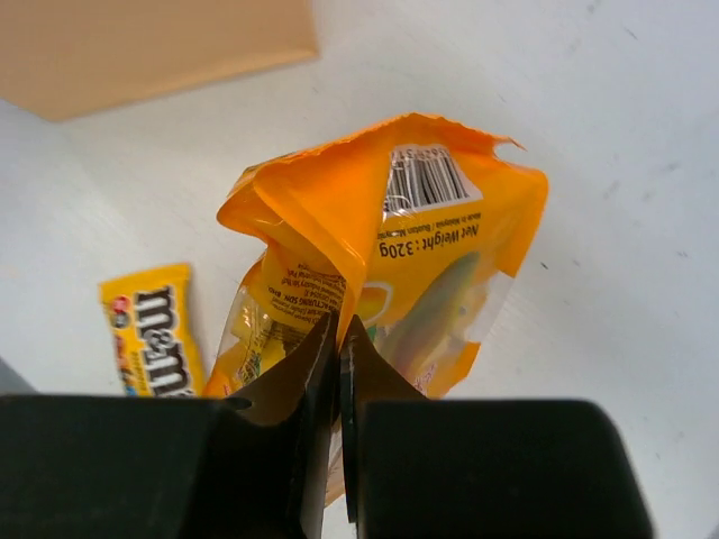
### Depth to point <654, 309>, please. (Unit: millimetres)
It's 292 millimetres away.

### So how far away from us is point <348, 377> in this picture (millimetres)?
That's 91 millimetres.

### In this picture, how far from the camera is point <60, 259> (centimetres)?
The camera is 32.1 centimetres from point <60, 259>.

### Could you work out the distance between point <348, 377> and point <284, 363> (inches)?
About 0.6 inches.

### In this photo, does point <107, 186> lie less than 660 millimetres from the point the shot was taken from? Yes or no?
yes

